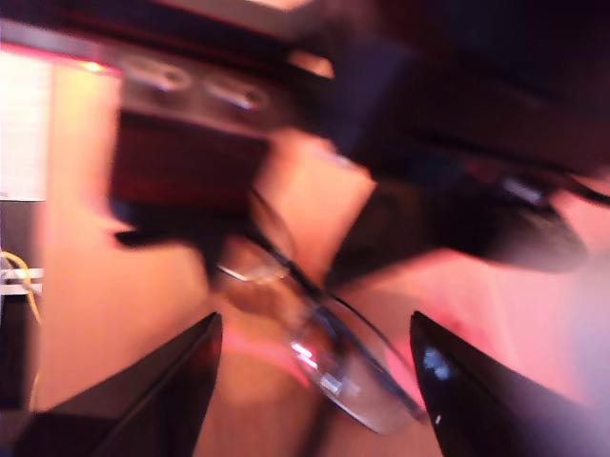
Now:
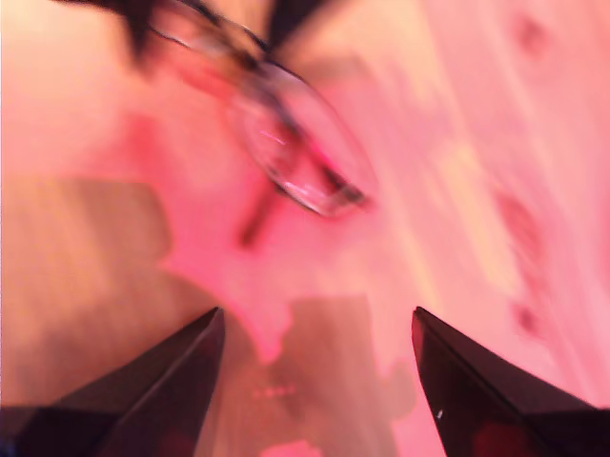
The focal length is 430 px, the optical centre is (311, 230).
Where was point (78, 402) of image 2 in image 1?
on the gripper
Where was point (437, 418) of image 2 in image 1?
on the gripper
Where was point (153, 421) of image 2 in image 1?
on the gripper
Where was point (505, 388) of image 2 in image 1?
on the gripper
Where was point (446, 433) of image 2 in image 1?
on the gripper
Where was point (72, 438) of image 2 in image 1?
on the gripper
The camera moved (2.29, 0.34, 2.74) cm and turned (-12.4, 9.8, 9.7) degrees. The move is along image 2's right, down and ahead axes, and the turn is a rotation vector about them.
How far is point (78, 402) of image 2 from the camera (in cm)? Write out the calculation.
Same point in image 1: it moves with the camera, so can't triangulate
Estimated depth ≈ 7.9 cm
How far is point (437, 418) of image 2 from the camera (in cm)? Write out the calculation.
Same point in image 1: it moves with the camera, so can't triangulate
Estimated depth ≈ 11.2 cm
